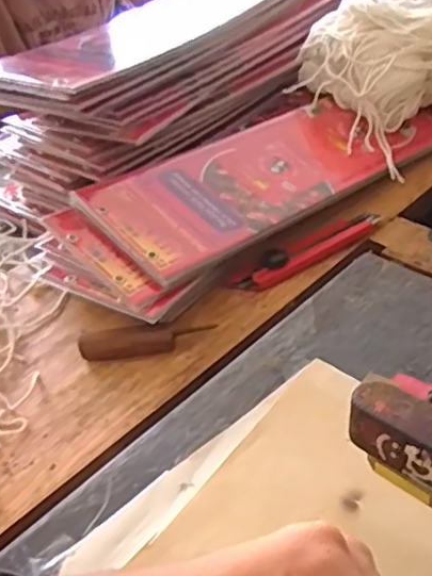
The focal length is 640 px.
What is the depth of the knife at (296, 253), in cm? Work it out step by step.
Edges: (232, 286), (376, 215)
True size across the line of sight ≈ 13.0 cm
Apparent size = √((376 − 232)² + (286 − 215)²) = 161 px
Distance = focal length × true size ÷ apparent size = 640 × 13.0 ÷ 161 = 51.7 cm
